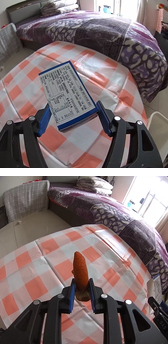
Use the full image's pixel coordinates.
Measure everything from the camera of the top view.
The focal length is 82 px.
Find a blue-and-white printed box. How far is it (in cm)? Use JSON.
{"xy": [66, 93], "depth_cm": 10.7}
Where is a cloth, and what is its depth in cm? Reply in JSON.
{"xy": [108, 80], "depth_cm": 25.5}
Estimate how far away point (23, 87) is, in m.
0.264
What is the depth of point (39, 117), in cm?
7.5
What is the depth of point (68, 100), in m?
0.102
